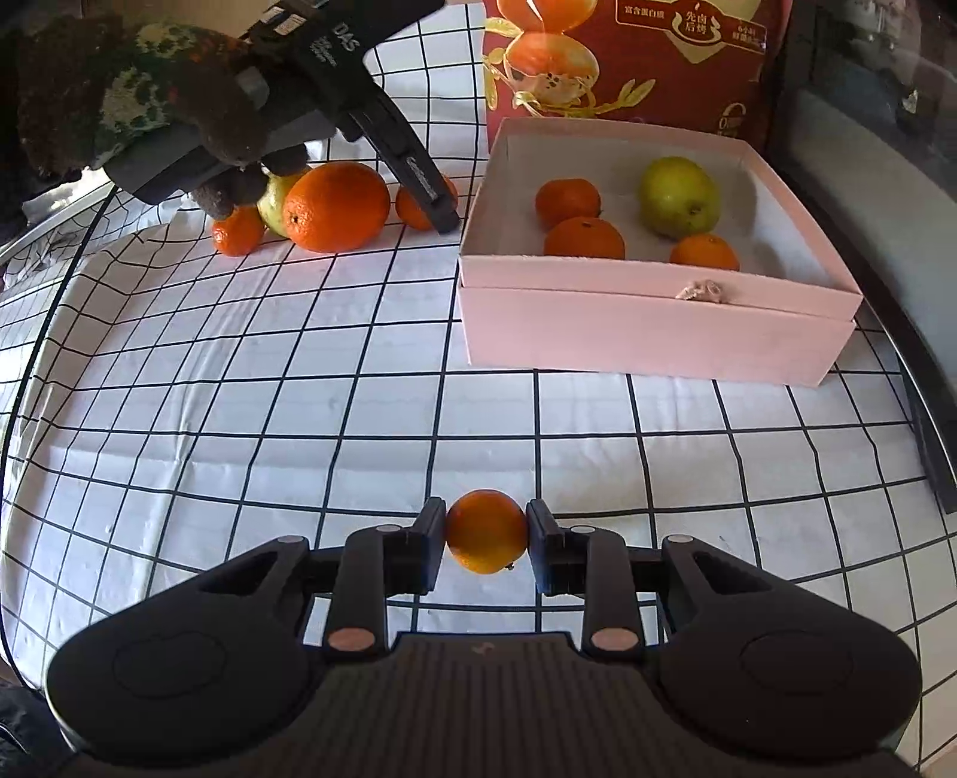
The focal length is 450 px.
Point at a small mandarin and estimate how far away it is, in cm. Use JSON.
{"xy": [486, 527], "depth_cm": 12.4}
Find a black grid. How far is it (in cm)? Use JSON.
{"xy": [238, 389], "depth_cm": 23.4}
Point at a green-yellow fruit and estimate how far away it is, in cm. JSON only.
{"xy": [679, 198], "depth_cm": 24.7}
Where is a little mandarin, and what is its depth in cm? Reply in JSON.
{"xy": [238, 230], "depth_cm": 30.2}
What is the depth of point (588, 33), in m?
0.238
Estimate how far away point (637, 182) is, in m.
0.303
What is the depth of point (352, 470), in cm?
19.7
